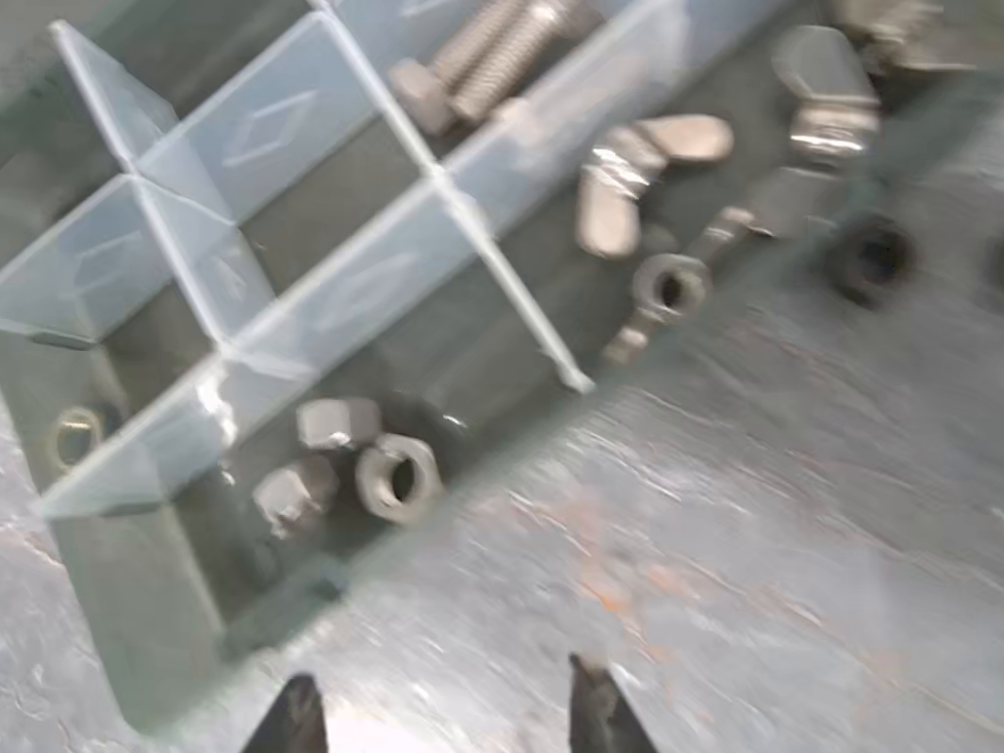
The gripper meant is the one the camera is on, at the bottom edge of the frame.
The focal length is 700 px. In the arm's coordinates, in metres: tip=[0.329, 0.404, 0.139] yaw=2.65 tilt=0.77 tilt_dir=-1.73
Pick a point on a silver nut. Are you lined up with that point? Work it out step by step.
Silver nut: at (401, 485)
Going straight down, the gripper lands at: (559, 603)
Gap right in the picture: about -0.047 m
Gap up in the picture: about 0.032 m
Picture right, in the arm's axes = (cos(yaw), sin(yaw)) = (cos(2.65), sin(2.65)) = (-0.882, 0.472)
Picture up, in the arm's axes = (-sin(yaw), cos(yaw)) = (-0.472, -0.882)
Move = gap right * picture right + gap up * picture up = -0.047 * (-0.882, 0.472) + 0.032 * (-0.472, -0.882) = (0.026, -0.050) m
Target = tip + move = (0.329, 0.404) + (0.026, -0.050) = (0.355, 0.354) m
Distance to move = sqrt(0.026^2 + (-0.050)^2) = 0.056 m
Lined up (within 0.02 m)? 0.056 >= 0.02, so no
